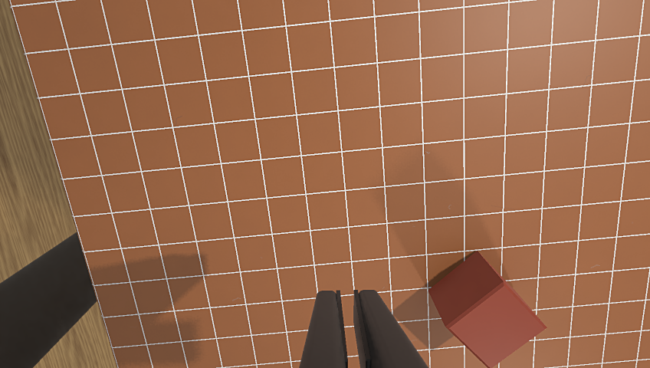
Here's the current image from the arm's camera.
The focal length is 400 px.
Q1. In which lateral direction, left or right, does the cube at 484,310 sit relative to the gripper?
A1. right

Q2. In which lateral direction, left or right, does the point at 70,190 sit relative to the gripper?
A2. left

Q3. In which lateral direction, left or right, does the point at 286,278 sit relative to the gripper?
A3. left

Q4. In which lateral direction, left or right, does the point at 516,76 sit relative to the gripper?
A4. right

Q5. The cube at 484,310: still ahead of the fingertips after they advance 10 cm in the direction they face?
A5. nope

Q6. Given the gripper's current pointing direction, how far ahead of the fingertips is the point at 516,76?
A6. 9.0 cm

